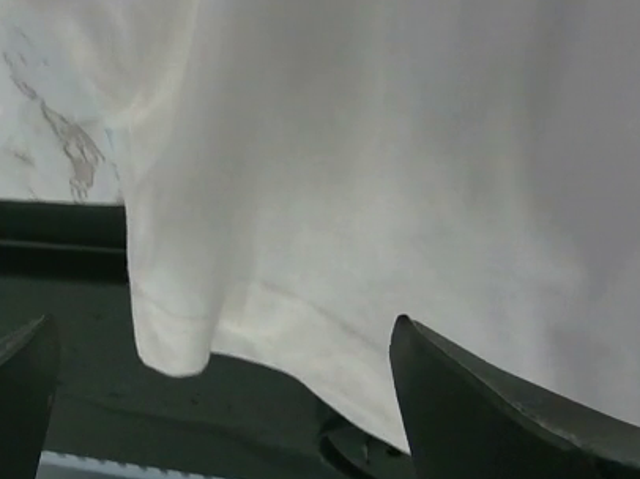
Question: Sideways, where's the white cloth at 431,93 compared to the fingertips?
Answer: 54 mm right

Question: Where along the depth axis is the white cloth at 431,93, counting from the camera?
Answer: 159 mm

